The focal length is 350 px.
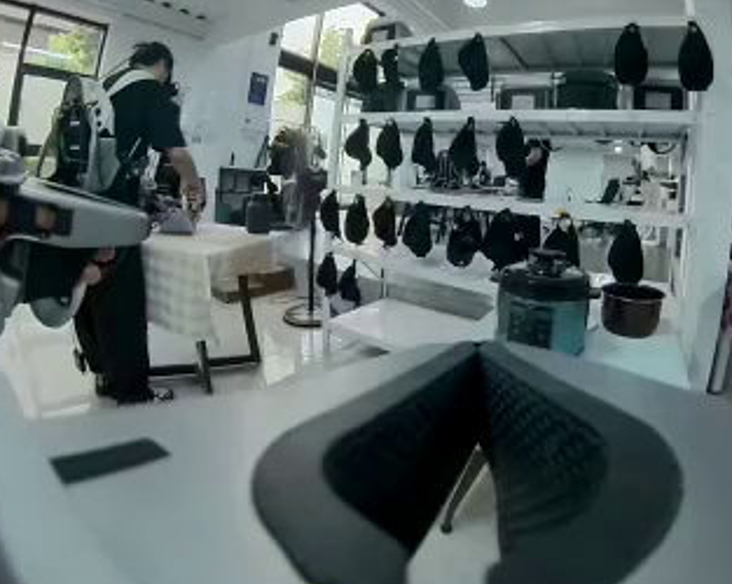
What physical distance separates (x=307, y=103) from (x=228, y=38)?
5.775ft

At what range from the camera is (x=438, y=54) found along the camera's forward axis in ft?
4.667

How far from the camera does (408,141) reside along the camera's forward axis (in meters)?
1.855

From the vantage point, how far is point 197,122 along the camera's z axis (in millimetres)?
4163

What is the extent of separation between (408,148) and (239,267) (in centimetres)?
109.0

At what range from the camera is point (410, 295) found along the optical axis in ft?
8.953

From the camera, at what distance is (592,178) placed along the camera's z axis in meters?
4.847

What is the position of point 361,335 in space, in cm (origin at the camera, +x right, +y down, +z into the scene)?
(-3.0, 25.2, 218.5)

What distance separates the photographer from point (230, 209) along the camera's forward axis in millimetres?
4774

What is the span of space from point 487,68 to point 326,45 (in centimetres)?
478.7

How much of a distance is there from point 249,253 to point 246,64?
4.122 m

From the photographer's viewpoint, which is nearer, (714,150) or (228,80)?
(714,150)

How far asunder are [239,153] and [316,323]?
3159 millimetres

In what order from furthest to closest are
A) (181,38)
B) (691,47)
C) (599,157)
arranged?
(599,157)
(181,38)
(691,47)

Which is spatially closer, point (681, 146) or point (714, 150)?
point (714, 150)

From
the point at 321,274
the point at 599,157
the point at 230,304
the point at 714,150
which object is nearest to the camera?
the point at 714,150

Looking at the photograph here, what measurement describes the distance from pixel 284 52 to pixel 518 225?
16.831 ft

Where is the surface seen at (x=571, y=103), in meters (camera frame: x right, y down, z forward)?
(0.906, -0.825, 1.244)

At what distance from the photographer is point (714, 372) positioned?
1.411m

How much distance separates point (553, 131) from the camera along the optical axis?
164.6cm

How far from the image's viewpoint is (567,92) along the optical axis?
4.077 ft

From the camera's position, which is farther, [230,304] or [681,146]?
[230,304]

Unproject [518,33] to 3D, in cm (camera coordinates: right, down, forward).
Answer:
(63.2, -115.0, 119.5)
